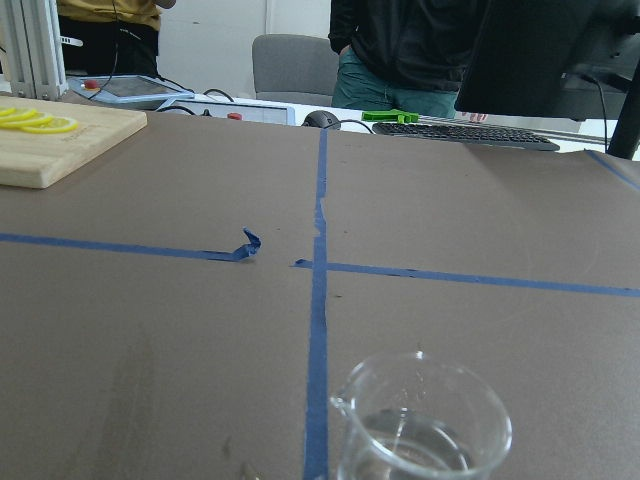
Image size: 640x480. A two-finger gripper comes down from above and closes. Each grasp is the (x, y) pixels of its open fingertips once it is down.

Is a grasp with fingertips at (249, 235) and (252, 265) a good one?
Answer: Yes

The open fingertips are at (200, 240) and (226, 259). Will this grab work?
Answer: No

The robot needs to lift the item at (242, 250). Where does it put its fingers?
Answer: [[236, 240], [263, 258]]

